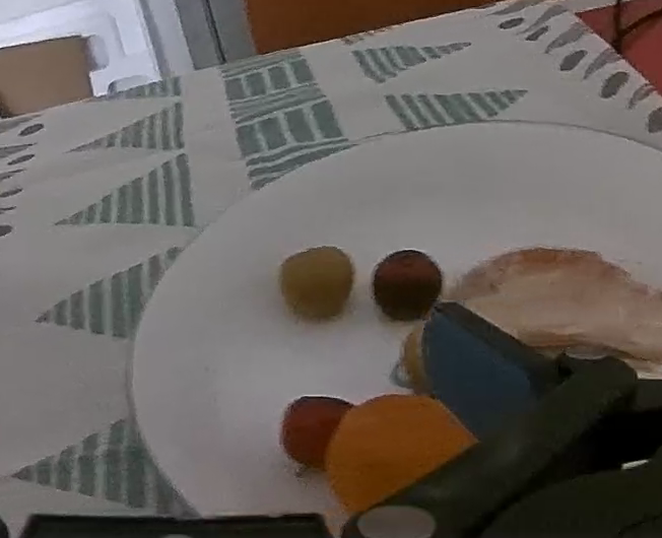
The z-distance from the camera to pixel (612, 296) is 0.237 m.
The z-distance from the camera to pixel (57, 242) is 0.358 m.
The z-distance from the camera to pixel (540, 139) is 0.293 m.
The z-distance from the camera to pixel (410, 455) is 0.189 m.
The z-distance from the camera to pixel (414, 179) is 0.304 m.
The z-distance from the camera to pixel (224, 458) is 0.215 m.
